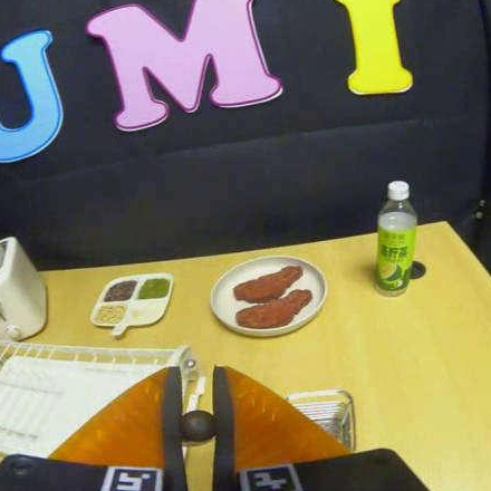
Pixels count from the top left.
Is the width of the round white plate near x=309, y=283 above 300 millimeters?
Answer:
Nope
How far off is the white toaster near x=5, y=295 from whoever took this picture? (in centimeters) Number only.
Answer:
59.6
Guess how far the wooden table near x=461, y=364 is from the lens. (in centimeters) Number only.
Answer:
37.4
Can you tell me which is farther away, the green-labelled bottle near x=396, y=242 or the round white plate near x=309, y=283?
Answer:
round white plate
